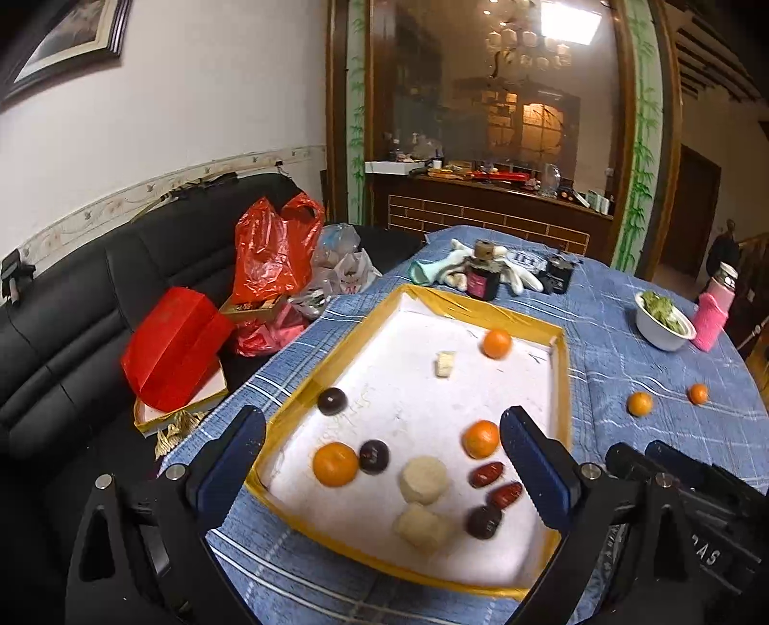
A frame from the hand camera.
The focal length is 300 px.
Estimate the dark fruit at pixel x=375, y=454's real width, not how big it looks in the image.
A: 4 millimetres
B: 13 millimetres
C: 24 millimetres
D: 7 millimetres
C

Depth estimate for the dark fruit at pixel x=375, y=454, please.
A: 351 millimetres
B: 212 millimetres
B

